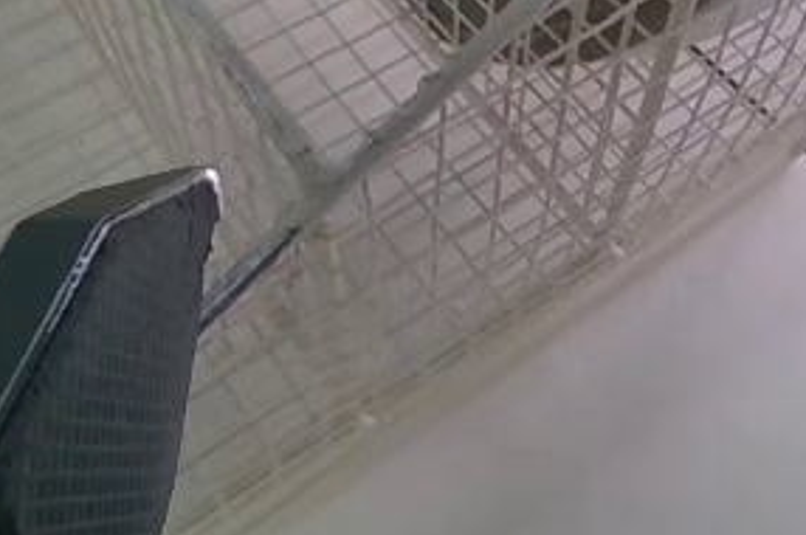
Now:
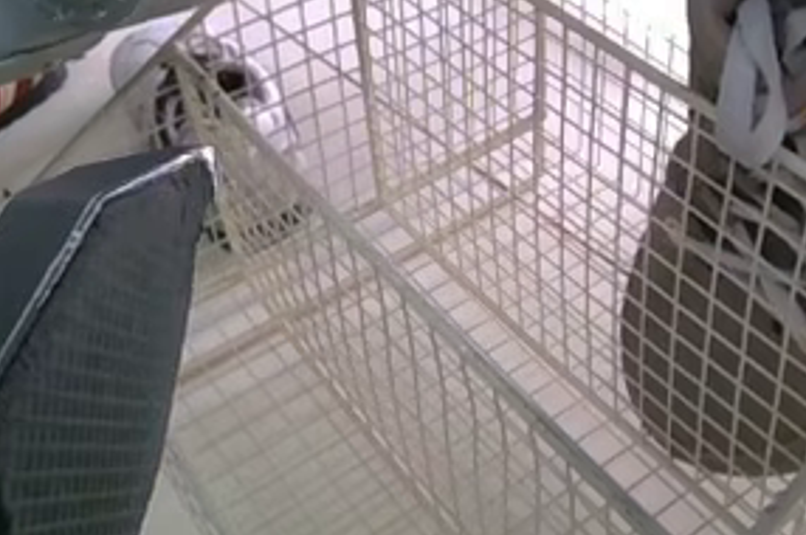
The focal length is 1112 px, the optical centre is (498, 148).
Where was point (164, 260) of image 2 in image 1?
on the gripper
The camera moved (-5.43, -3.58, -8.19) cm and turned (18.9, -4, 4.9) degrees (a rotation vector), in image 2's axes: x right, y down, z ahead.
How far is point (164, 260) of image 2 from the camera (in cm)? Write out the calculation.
In image 1: it moves with the camera, so can't triangulate
Depth by eye ≈ 8.9 cm
